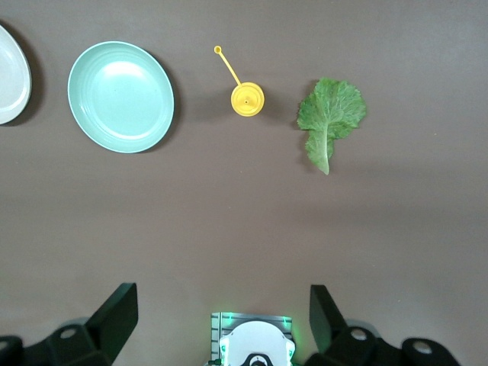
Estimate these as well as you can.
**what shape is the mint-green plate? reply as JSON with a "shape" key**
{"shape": "round"}

**Grasp planning: width of the mint-green plate near <120, 97> in centimeters? Answer in a sentence.**
The true width of the mint-green plate near <120, 97> is 20.4 centimetres.

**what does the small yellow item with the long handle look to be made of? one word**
plastic

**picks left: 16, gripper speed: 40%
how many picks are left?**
16 picks

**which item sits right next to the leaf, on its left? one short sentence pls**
The yellow thing with the thin handle is to the left of the leaf.

